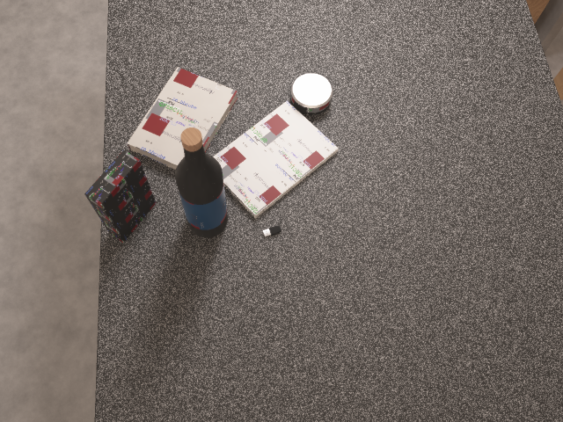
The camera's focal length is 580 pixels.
Could you tell me how far apart the book located at (273, 158) and the bottle located at (201, 187) really are? Round it. 27 centimeters
Could you tell me how far apart the box located at (121, 196) and the can located at (310, 94) really are? Round it. 44 centimeters
Could you tell me how far apart the spot at (93, 351) and the spot at (198, 90) really are? Round it. 101 centimeters
Could you tell me how far apart the spot at (269, 150) and the spot at (99, 337) really are? Round it. 47 centimeters
Could you tell me how far apart the spot at (245, 19) and the spot at (495, 197) really are? Round it. 65 centimeters
Please identify which of the spot at (245, 19) and the box located at (121, 196) is nearest the camera. the box located at (121, 196)
